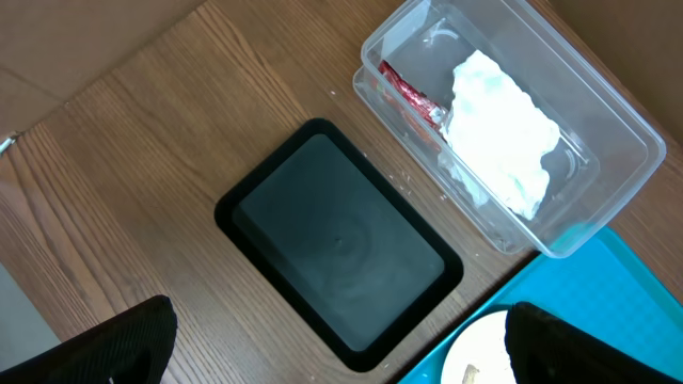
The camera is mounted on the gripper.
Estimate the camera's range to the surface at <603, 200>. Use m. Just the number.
0.396
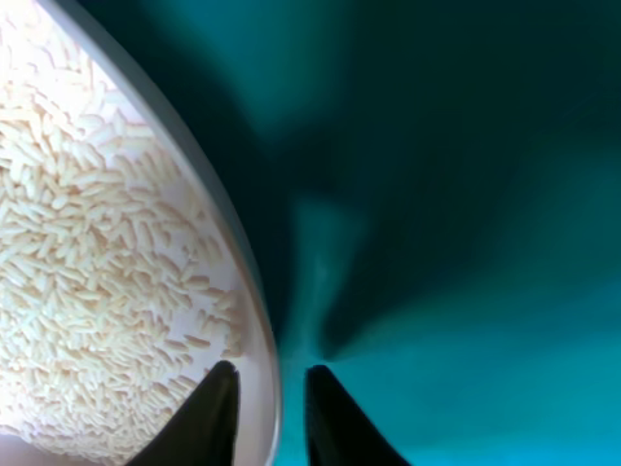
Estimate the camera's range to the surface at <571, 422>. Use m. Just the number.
0.100
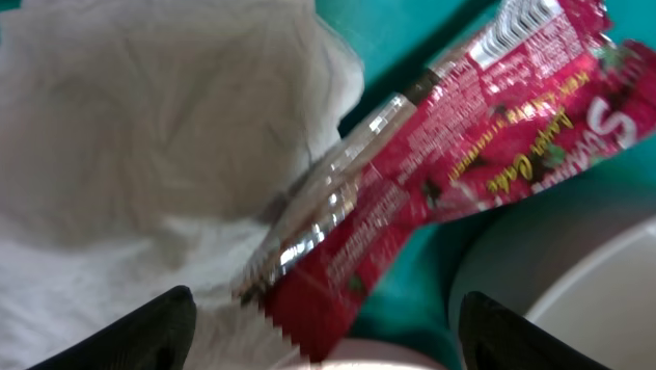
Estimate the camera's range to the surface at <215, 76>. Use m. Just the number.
0.103
